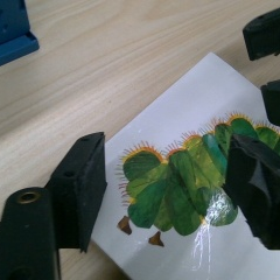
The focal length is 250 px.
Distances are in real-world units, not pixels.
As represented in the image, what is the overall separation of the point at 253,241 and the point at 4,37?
0.543ft

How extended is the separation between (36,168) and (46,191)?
0.060 meters

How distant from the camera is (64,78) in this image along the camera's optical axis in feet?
0.484

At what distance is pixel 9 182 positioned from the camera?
0.116 meters

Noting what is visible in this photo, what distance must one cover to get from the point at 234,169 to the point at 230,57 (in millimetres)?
120

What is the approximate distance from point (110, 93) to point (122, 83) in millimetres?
11

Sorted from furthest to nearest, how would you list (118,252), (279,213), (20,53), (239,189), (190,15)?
(190,15) → (20,53) → (118,252) → (239,189) → (279,213)

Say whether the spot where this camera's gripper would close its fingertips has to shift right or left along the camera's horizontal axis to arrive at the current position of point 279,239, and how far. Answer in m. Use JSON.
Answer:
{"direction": "right", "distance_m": 0.028}

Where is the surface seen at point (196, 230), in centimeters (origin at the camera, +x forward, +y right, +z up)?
(11.9, 2.7, -4.3)

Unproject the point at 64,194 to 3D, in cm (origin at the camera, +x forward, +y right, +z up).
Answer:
(6.8, -2.0, -1.4)

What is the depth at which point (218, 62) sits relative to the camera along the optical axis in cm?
17.9

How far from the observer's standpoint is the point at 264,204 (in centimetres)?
7.3

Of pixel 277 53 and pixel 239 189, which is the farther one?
pixel 277 53

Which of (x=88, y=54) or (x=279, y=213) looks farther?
(x=88, y=54)

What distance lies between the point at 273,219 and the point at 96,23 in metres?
0.160

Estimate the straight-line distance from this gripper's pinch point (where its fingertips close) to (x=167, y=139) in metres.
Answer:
0.029

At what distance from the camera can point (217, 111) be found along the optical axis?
0.156m

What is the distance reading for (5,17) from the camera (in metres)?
0.132

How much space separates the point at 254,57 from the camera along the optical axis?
154 millimetres

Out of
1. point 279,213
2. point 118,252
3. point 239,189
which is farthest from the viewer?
point 118,252

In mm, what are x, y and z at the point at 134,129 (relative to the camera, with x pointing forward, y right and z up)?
(141, -3, 6)

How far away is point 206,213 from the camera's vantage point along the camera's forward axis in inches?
4.84

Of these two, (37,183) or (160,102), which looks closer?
(37,183)

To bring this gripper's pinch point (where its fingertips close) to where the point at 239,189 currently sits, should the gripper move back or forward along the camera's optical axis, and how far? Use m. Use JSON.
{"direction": "back", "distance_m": 0.024}

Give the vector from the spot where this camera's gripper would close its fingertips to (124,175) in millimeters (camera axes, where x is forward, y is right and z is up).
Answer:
(14, -20, -10)

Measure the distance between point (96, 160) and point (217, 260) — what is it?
0.252 ft

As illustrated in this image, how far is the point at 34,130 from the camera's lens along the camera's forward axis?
0.130m
